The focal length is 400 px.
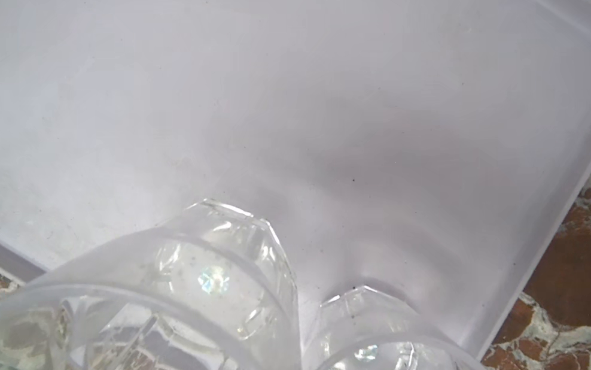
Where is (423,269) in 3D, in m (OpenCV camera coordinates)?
(0.073, 0.045, 0.228)

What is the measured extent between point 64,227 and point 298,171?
0.454 ft

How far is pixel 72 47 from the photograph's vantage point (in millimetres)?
227

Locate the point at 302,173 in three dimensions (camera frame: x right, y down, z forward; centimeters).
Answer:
(0.4, -0.6, 22.8)

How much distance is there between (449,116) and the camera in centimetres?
22.5

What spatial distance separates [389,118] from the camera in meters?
0.226

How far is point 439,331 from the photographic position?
0.740ft

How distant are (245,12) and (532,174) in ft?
0.587

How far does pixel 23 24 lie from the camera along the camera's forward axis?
227 millimetres

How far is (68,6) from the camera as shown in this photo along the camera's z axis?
22.7 centimetres

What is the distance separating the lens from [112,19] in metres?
0.226

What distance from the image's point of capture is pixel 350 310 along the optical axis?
220 mm

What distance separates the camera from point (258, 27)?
22.5 cm

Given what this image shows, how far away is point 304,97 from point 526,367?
0.195 metres

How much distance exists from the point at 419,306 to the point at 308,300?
0.208ft

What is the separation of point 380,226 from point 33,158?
20.0cm

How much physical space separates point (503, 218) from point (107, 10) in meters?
0.245

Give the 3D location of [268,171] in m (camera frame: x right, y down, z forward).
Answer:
(-0.015, -0.007, 0.228)
